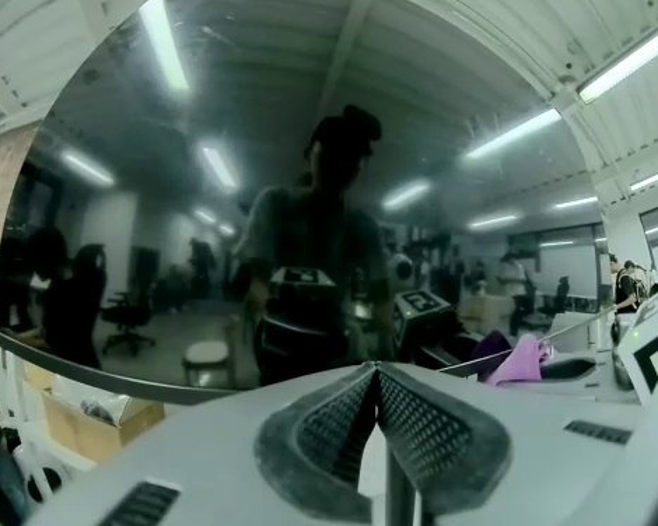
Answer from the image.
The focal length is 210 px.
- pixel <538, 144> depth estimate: 1.5 m
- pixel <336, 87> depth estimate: 1.5 m
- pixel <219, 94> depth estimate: 1.5 m
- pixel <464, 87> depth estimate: 1.3 m
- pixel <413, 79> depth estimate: 1.3 m
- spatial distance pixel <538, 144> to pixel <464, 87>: 1.3 m
